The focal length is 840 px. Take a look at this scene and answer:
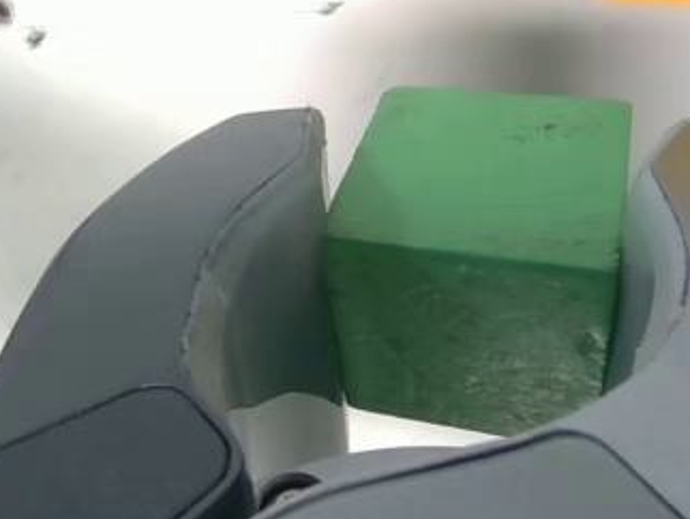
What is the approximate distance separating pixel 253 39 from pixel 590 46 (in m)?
0.106

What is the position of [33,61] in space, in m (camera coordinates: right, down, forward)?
(-0.108, -0.068, 0.281)

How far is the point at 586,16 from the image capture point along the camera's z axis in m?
0.251

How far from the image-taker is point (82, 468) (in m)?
0.070

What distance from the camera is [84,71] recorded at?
0.282 m

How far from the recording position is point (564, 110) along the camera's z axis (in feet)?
0.425

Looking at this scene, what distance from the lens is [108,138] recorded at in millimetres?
298

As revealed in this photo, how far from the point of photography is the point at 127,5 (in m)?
0.265

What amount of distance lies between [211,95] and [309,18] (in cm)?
4.6

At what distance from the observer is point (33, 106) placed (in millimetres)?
292

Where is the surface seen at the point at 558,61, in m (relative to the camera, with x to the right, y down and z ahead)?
(0.067, -0.063, 0.261)

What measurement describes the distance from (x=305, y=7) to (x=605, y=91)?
0.099m

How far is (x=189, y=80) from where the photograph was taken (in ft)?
0.917

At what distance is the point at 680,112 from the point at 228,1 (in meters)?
0.149

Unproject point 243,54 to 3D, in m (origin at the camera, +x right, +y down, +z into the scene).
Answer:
(-0.034, -0.068, 0.271)

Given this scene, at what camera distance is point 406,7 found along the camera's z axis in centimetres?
25.6
